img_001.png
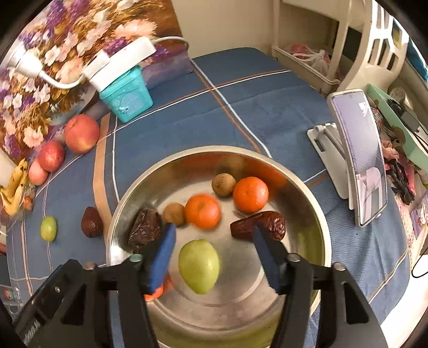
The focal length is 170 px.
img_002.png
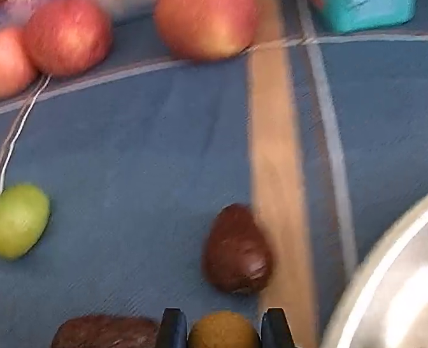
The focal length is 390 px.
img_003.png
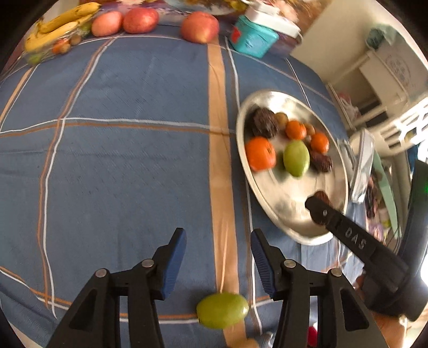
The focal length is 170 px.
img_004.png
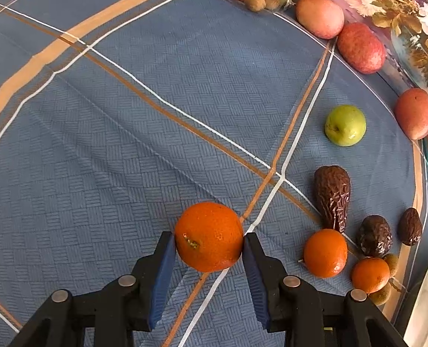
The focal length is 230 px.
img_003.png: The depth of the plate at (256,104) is 19.8cm.
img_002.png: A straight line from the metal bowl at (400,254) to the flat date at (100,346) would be 13.8cm long.
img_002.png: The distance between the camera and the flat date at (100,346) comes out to 16.1cm.
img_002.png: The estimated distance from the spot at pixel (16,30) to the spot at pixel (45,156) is 14.8cm.
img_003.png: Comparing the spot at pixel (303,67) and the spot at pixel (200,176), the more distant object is the spot at pixel (303,67).
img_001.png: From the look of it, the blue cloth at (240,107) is 23.5cm from the camera.
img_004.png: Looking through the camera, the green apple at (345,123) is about 17.5cm away.
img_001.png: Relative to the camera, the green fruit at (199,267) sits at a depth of 12.9cm.
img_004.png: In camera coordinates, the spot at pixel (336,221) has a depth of 15.7cm.
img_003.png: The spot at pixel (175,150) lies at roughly 16.9cm from the camera.
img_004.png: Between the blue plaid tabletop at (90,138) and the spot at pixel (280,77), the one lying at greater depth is the spot at pixel (280,77).
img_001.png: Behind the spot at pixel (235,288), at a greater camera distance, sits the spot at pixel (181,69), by 13.6cm.
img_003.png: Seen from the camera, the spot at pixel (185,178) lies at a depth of 16.6cm.
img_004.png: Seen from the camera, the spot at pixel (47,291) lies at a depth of 10.2cm.
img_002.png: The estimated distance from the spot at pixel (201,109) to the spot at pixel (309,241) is 11.4cm.
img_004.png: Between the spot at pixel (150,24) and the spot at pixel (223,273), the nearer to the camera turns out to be the spot at pixel (223,273).
